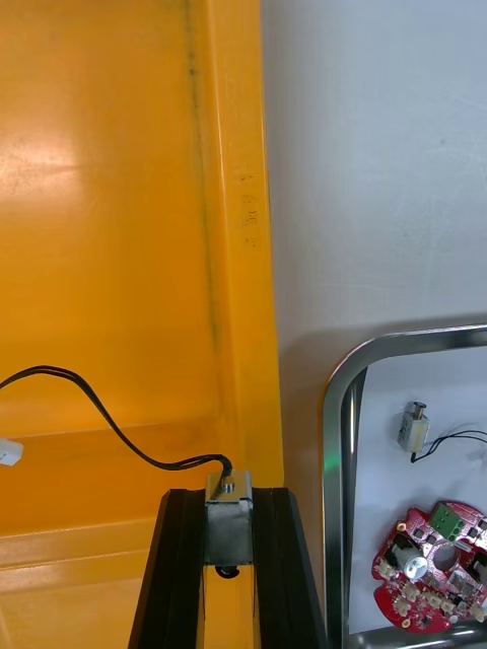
The distance between the camera and the point at (458, 236) comes out to 20.9 cm.
The estimated depth of the point at (120, 221) from the camera is 19.1 cm.
As the crow flies, the point at (120, 221) to the point at (453, 317) is 18.5 cm.
From the viewpoint of this photo, the point at (213, 298) is 20.4 cm away.
In this image, the depth of the point at (120, 53) is roughly 17.2 cm.
The point at (236, 418) is at a depth of 15.2 cm.
